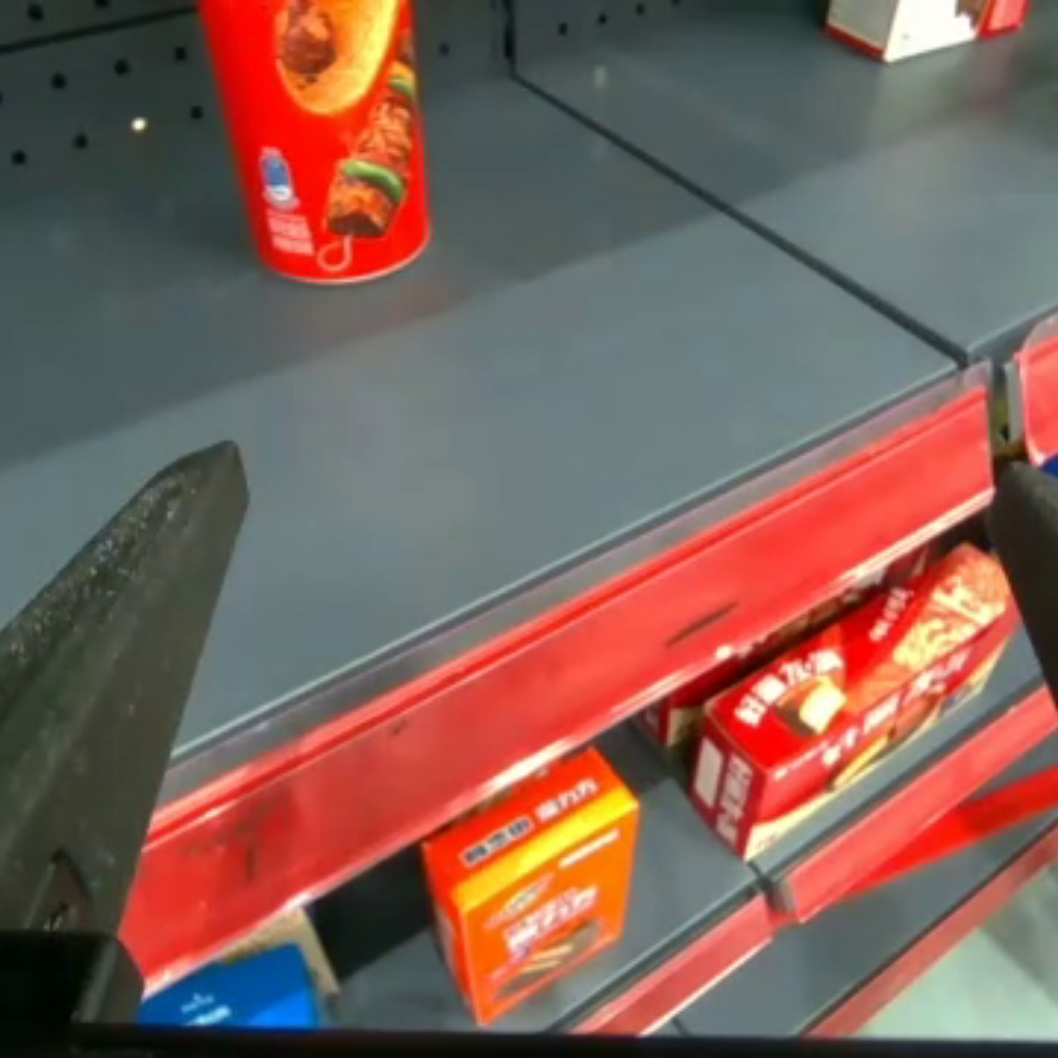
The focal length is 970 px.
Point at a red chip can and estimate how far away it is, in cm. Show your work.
Location: (315, 133)
Opposite edges: (233, 145), (421, 132)
Span in the image = √((421 − 233)² + (145 − 132)²) = 188 px
Actual span ≈ 6.3 cm
Depth = focal length × actual span / span in the image = 970 × 6.3 / 188 = 32.5 cm
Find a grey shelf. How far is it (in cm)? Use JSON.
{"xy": [571, 383], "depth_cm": 31.6}
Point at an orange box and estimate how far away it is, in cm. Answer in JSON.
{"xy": [539, 880], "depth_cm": 48.3}
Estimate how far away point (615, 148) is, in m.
0.428
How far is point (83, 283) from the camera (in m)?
0.359
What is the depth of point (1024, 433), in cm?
33.6
